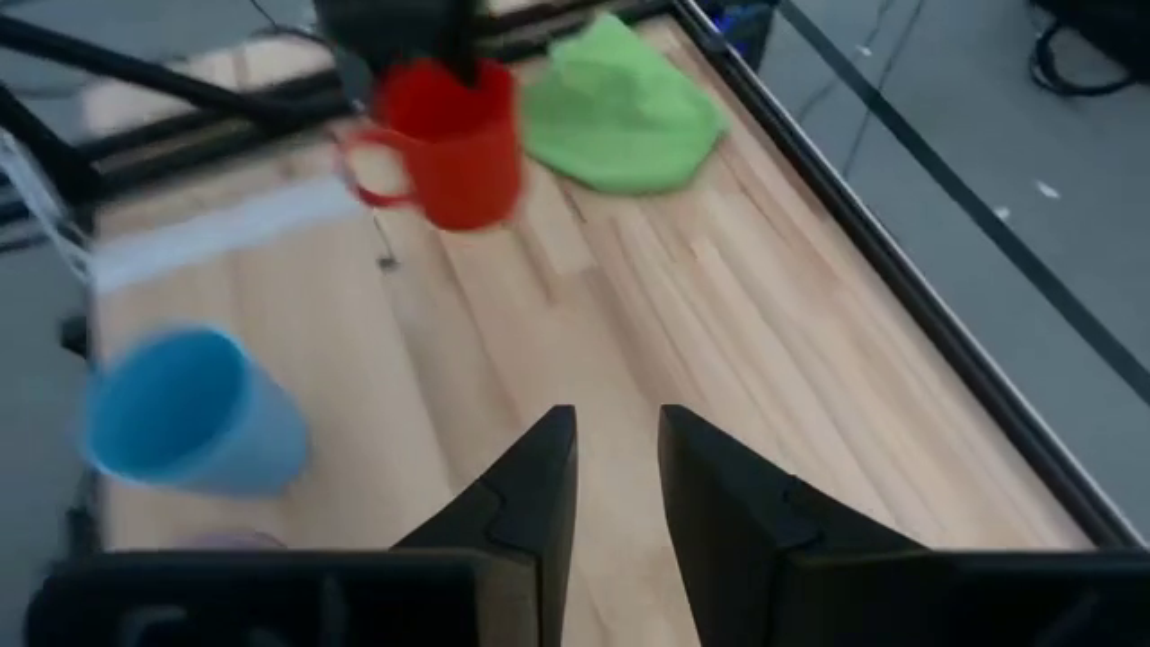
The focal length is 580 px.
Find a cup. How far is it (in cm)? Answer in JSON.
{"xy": [193, 428], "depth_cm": 33.7}
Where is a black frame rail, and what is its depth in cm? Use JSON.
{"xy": [97, 169], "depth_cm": 64.0}
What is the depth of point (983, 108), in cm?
192.0
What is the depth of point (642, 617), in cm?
45.4
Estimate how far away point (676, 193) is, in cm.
64.7
